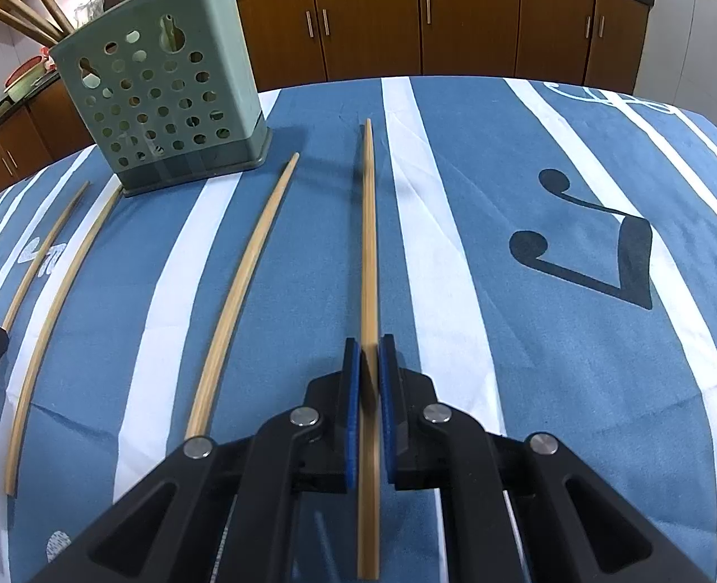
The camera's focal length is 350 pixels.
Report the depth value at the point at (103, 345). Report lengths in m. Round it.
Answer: 0.15 meters.
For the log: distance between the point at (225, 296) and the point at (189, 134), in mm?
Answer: 123 millimeters.
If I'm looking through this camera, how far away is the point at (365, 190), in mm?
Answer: 189 millimeters.
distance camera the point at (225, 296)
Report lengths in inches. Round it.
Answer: 6 inches.
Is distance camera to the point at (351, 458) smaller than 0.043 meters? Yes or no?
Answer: No.
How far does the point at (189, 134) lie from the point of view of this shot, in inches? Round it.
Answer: 8 inches.
